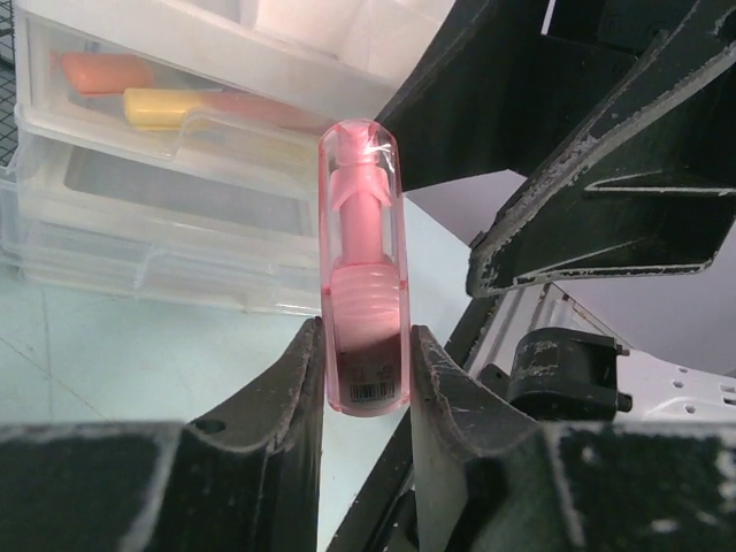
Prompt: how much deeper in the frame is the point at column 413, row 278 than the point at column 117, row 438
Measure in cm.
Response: 50.0 cm, approximately.

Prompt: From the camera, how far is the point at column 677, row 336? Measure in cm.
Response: Around 61.1 cm.

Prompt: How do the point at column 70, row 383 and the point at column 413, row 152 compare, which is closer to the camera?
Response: The point at column 413, row 152 is closer.

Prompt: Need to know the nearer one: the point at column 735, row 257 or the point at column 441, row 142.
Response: The point at column 441, row 142, I think.

